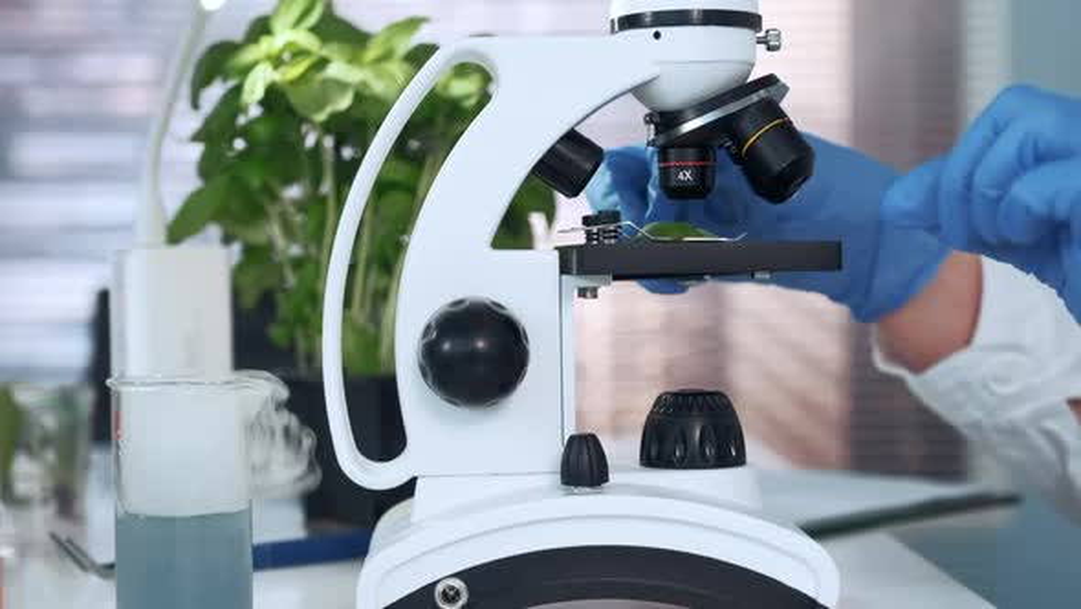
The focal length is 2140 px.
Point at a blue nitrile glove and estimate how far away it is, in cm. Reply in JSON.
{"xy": [796, 219], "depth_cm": 94.5}
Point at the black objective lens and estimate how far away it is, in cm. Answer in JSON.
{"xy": [770, 151], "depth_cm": 71.5}
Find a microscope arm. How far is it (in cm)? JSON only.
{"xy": [469, 235], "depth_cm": 71.0}
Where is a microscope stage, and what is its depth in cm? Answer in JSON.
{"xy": [697, 259], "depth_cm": 68.8}
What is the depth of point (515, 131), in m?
0.71
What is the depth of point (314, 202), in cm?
98.3
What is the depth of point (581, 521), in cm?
67.1
